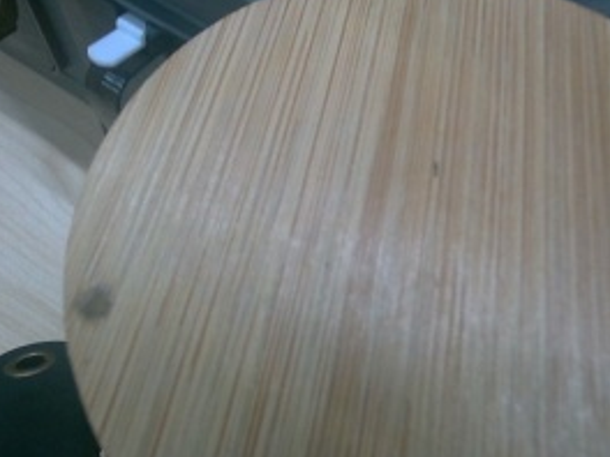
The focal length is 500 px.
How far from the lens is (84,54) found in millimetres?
223

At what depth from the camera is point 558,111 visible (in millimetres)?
62

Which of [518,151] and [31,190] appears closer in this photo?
[518,151]

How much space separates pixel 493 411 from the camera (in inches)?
2.03

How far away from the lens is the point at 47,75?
11.19 inches

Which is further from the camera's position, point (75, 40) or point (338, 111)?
point (75, 40)

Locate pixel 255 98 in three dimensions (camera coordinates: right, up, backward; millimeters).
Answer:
(-6, 17, -67)

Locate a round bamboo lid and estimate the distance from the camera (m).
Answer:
[442,245], 0.058 m

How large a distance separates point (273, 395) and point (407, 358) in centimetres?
1.5

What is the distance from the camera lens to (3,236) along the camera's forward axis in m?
0.26

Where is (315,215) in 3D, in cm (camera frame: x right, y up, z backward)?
(0.1, 0.2, -6.1)

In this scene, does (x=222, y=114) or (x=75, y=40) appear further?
(x=75, y=40)

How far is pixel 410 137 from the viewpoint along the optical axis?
6.3 cm

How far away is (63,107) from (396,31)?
0.27 meters

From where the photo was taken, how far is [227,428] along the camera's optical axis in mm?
54

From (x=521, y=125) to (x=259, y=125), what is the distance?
3.3 cm

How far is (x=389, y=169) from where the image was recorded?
62 millimetres
